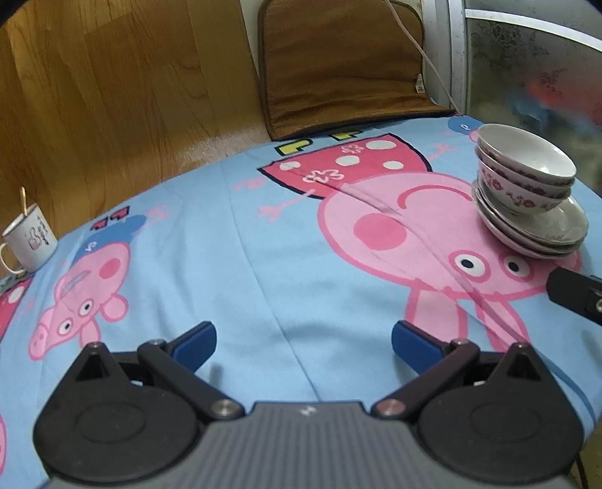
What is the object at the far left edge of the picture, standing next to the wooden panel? A white mug
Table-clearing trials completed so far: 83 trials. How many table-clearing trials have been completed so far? A total of 83 trials have been completed so far.
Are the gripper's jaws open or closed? Open
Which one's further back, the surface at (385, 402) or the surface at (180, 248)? the surface at (180, 248)
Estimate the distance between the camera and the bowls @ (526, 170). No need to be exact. about 0.14 metres
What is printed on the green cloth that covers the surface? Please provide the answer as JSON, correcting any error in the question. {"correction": "The cloth is light blue, not green.", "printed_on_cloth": "pink cartoon pigs"}
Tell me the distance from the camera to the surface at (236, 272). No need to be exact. about 0.21 metres
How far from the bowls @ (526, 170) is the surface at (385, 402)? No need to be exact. about 0.18 metres
